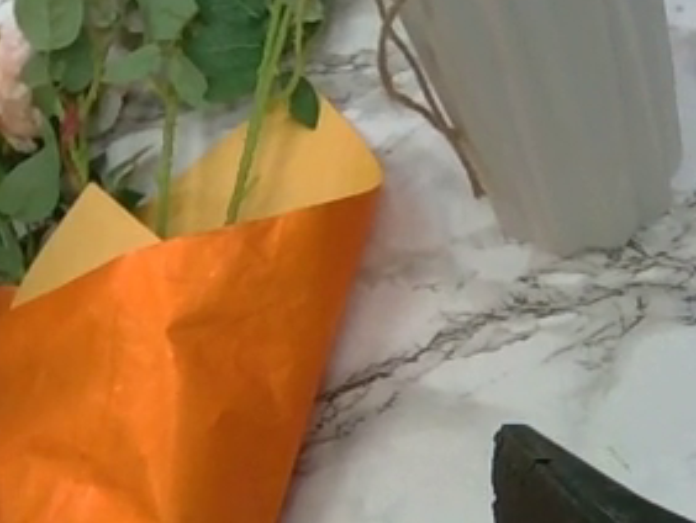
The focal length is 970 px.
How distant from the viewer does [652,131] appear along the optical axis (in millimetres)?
354

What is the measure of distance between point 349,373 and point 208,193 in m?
0.13

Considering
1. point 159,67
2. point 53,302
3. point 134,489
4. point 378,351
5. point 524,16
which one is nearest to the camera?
point 524,16

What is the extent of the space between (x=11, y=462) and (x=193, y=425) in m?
0.08

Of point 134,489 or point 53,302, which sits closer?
point 134,489

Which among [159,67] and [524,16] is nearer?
[524,16]

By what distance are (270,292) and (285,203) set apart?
0.11m

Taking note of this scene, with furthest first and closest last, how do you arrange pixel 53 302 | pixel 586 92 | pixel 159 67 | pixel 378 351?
pixel 159 67 > pixel 378 351 > pixel 53 302 > pixel 586 92

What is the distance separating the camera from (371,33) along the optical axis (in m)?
0.50

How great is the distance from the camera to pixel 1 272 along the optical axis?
1.587 ft

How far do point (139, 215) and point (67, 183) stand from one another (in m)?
0.04

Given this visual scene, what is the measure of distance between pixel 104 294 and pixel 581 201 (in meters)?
0.18

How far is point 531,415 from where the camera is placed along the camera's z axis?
39.1 centimetres

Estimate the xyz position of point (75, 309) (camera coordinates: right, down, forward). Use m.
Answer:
(-0.108, 0.019, 0.377)

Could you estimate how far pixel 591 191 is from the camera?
36.5 cm

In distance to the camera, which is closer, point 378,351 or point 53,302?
point 53,302

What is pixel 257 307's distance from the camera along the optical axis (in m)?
0.38

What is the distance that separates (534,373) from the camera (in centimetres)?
39.8

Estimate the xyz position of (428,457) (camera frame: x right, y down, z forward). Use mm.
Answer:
(32, 81, 398)

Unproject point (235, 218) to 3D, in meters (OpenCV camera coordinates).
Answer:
(-0.057, -0.021, 0.487)

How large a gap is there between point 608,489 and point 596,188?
0.859 ft

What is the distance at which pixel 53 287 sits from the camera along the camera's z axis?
398mm

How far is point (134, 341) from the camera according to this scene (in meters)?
0.36
